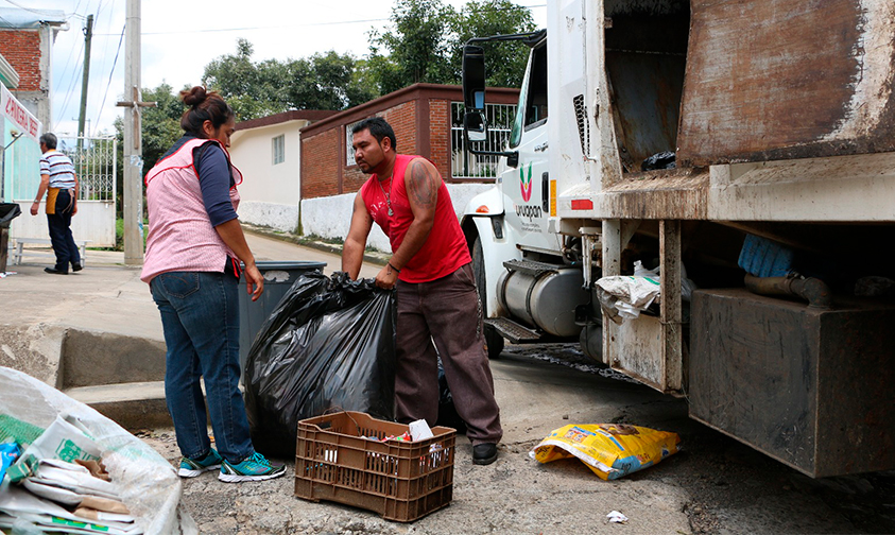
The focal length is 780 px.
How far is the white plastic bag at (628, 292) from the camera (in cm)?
352.9
